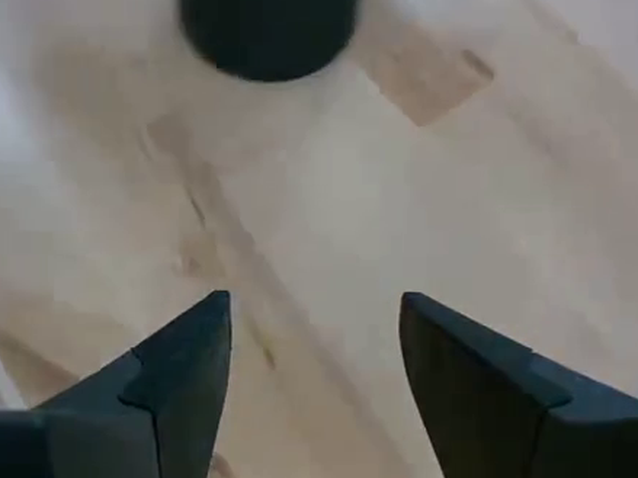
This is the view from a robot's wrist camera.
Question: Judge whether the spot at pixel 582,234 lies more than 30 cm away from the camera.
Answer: No

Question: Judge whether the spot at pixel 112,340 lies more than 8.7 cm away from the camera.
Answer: Yes

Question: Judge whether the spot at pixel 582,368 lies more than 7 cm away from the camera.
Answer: Yes

